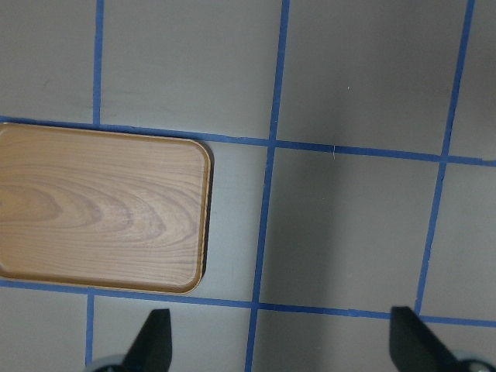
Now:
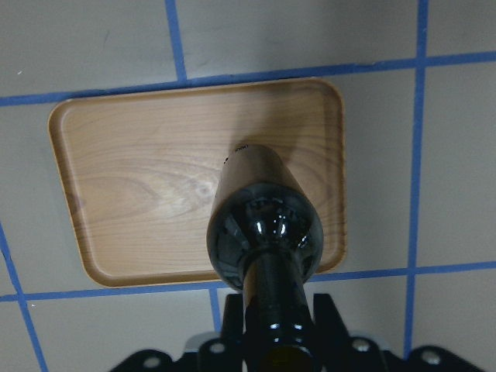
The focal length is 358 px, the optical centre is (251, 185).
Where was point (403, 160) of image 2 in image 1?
[254, 213]
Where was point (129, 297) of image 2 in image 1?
[19, 291]
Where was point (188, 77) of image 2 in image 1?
[101, 122]
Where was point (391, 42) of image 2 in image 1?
[251, 125]
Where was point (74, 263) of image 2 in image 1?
out of view
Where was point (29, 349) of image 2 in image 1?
out of view
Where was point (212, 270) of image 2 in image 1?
[93, 279]
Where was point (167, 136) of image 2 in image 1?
[76, 162]
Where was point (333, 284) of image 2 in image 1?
[191, 307]
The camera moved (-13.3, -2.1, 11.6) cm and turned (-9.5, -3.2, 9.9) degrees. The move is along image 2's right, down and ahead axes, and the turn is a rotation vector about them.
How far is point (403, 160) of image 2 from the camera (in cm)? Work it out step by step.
In image 1: (254, 213)
Lens distortion: small
Corrected for the turn = (254, 213) rotated by (9.5, 3.2, -9.9) degrees = (274, 151)
Disparity in x = 274 - 403 = -129 px
Pixels from centre = 274 - 251 = 23 px
Depth = (focal length * move right - pixels from centre * move ahead) / disparity = (358 * (-13.3) - 23 * 11.6) / (-129) = (-4761.4 - 266.8) / (-129) = -5028.2 / (-129) = 39.0 cm
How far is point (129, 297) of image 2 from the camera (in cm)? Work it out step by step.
In image 1: (19, 291)
Lens distortion: small
Corrected for the turn = (19, 291) rotated by (9.5, 3.2, -9.9) degrees = (70, 260)
Disparity in x = 70 - 129 = -59 px
Pixels from centre = 70 - 251 = -181 px
Depth = (focal length * move right - pixels from centre * move ahead) / disparity = (358 * (-13.3) - (-181) * 11.6) / (-59) = (-4761.4 - (-2099.6)) / (-59) = -2661.8 / (-59) = 45.1 cm
